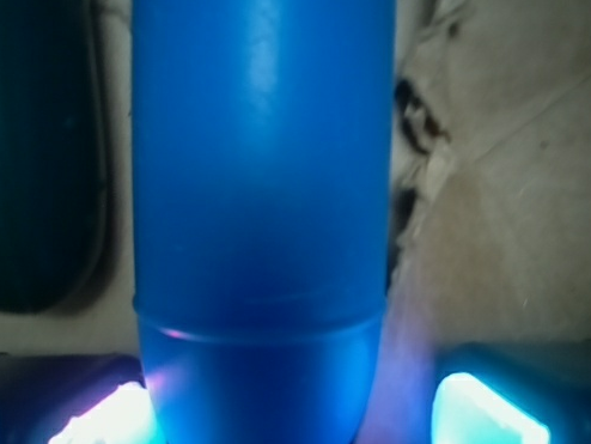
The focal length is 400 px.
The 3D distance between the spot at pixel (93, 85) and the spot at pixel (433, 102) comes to 6 cm.
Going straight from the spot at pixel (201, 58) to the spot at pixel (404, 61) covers 4 cm.
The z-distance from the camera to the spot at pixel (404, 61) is 7 cm.
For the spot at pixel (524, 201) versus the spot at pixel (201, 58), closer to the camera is the spot at pixel (201, 58).
